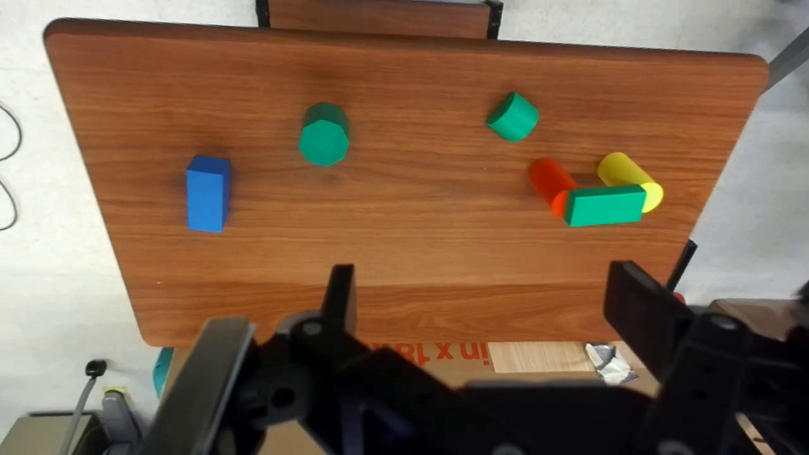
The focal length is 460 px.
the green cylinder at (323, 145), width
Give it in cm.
It's about 3.7 centimetres across.
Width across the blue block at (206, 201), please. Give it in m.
Looks like 0.034 metres.
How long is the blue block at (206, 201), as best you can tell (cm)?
close to 6.5 centimetres
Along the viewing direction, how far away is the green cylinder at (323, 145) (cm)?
It's 36.6 centimetres away.
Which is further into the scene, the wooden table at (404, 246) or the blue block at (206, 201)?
My answer is the wooden table.
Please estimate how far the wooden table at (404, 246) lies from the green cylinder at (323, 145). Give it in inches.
Estimated: 6.2 inches.
